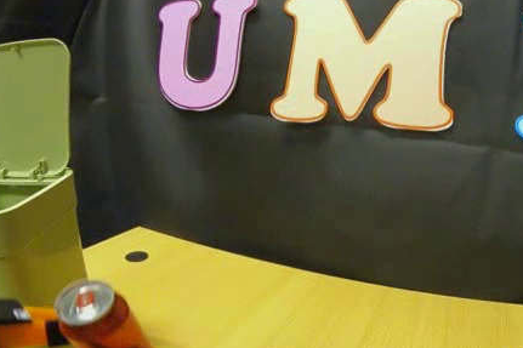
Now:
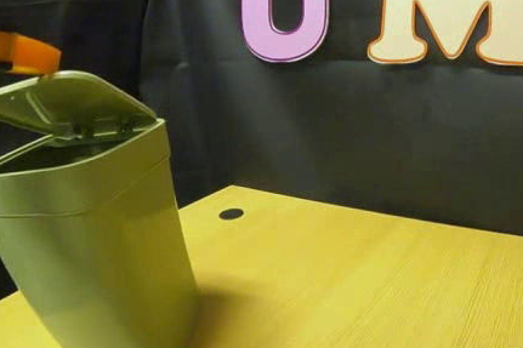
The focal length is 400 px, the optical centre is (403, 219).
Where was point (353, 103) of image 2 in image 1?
[255, 156]
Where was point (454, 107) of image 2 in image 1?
[349, 166]
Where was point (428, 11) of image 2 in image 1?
[332, 71]
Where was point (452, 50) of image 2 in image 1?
[350, 111]
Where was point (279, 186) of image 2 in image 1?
[182, 232]
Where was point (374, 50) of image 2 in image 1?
[277, 107]
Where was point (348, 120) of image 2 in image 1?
[249, 173]
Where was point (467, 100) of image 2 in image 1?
[362, 160]
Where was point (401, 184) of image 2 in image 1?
[295, 238]
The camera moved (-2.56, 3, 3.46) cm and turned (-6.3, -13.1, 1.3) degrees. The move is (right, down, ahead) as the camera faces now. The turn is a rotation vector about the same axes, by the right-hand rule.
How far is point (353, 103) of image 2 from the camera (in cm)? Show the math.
Same point in image 1: (255, 156)
Lens distortion: too large to triangulate
Estimated depth: about 67.9 cm
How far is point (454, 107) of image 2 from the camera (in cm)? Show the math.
Same point in image 1: (349, 166)
Lens distortion: too large to triangulate
Estimated depth: about 61.3 cm
